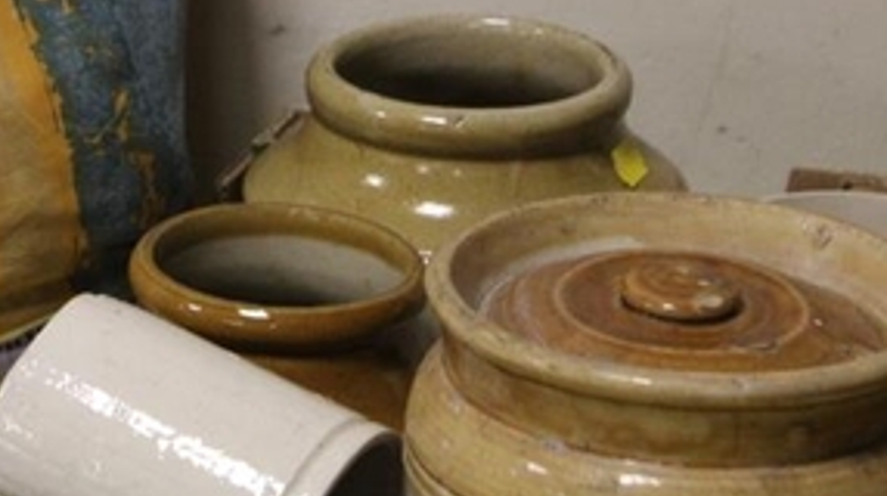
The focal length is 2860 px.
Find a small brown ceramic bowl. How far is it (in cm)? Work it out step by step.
Location: (293, 296)
Edges: (141, 240), (426, 345)
Size in the image = √((426 - 141)² + (345 - 240)²) = 304 px
True size ≈ 13.1 cm
Distance = focal length · true size / size in the image = 2860 · 13.1 / 304 = 123.2 cm
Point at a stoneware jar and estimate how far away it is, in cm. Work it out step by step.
Location: (457, 125)
Edges: (258, 144), (628, 110)
Size in the image = √((628 - 258)² + (144 - 110)²) = 372 px
True size ≈ 16.7 cm
Distance = focal length · true size / size in the image = 2860 · 16.7 / 372 = 128.4 cm
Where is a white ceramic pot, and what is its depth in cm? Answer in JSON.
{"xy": [175, 435], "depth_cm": 112.3}
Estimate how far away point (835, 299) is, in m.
1.11
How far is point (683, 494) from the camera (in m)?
1.03
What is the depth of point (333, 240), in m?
1.25
